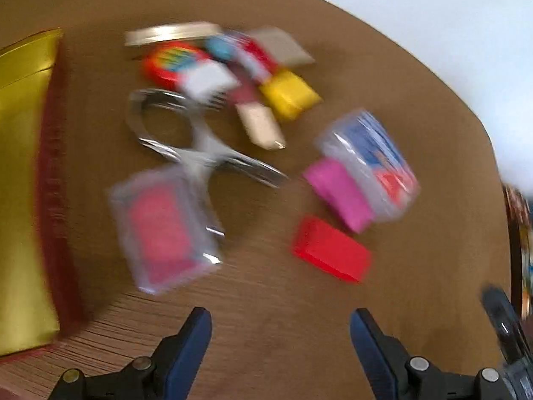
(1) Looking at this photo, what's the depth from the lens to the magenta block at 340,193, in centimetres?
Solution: 19.9 centimetres
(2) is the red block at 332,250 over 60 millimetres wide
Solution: no
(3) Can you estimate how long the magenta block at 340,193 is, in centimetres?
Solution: 6.6 centimetres
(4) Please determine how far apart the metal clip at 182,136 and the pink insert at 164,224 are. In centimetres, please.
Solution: 6.2 centimetres
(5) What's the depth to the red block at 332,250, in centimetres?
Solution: 18.4 centimetres
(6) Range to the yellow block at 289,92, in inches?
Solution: 7.5 inches
